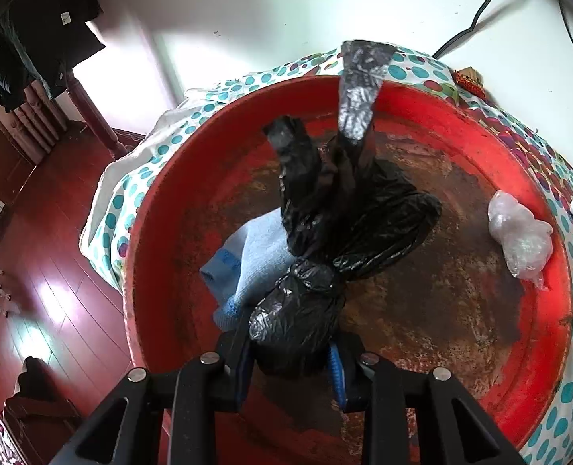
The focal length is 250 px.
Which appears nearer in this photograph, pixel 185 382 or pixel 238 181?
pixel 185 382

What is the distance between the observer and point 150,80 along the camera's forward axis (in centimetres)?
62.7

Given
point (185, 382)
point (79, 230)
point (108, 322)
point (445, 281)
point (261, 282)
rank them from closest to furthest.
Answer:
point (185, 382) < point (261, 282) < point (445, 281) < point (108, 322) < point (79, 230)

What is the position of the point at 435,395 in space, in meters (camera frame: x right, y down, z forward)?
(0.046, 0.049, 0.052)

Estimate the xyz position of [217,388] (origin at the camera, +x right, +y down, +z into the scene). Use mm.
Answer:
(-22, 49, 64)

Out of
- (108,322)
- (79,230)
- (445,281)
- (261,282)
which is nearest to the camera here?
(261,282)

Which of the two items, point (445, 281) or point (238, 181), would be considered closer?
point (445, 281)

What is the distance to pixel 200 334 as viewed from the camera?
0.13 m

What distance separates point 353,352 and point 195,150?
6.07 inches

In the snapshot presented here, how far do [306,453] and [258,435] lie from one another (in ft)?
0.10

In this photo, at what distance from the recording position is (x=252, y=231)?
0.409ft

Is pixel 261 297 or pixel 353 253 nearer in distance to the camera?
pixel 353 253

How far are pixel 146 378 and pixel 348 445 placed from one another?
11.6cm

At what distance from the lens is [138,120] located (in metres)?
0.91

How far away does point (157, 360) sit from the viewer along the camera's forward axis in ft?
0.32

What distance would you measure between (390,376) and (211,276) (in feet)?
0.34

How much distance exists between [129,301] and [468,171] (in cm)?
28.0

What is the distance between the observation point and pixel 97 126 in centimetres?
61.0

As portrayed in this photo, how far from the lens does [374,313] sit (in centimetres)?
13.3

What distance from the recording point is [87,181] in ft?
3.45

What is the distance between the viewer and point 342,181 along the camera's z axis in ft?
0.28

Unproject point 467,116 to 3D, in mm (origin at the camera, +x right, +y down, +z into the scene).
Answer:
(171, -114, 167)
